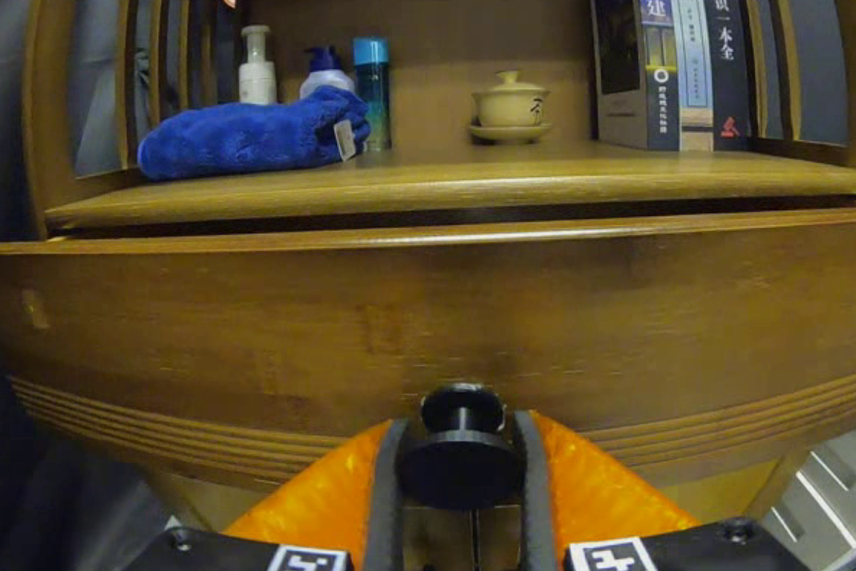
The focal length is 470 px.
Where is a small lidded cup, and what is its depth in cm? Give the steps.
Location: (510, 103)
Edges: (473, 109), (544, 106)
Apparent span = √((544 - 473)² + (109 - 106)²) = 71 px
True span ≈ 7.5 cm
Depth = focal length × true span / apparent span = 470 × 7.5 / 71 = 49.6 cm
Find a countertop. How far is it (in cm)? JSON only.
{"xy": [461, 185], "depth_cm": 22.4}
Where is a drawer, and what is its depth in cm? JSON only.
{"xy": [461, 323], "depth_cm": 16.5}
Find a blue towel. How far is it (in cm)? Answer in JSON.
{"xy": [248, 134], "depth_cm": 32.3}
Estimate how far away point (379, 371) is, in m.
0.17
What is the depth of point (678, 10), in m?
0.34
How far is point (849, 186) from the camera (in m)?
0.22
